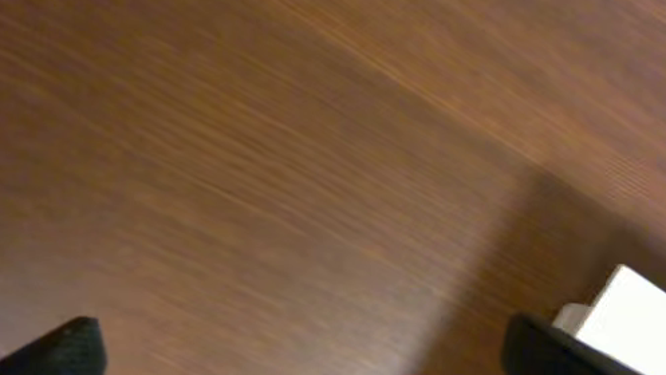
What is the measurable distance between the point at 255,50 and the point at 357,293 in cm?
15.7

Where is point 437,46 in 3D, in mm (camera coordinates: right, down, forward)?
(62, -85, 264)

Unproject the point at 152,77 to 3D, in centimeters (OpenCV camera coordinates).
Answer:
(-10.1, -6.2, 23.7)

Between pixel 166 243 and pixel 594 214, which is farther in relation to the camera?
pixel 594 214

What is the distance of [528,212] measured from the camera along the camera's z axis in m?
0.284

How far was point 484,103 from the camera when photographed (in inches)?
10.72

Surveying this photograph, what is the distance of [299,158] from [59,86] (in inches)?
5.45

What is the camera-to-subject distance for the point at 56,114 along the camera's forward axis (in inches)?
9.03

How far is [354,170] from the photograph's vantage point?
262 millimetres

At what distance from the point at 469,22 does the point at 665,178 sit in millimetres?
170

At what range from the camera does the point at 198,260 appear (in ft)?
0.821

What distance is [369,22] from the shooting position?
0.255 meters

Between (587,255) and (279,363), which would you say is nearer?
(279,363)

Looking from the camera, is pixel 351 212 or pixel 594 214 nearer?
pixel 351 212

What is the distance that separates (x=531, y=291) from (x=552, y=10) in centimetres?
17.8

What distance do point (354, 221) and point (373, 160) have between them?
0.039m

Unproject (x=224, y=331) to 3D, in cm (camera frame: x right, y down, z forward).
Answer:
(-6.5, 8.6, 25.7)

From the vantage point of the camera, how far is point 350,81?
25.6cm

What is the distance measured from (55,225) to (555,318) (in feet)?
1.034

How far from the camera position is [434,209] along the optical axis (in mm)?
273

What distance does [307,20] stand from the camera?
9.80 inches
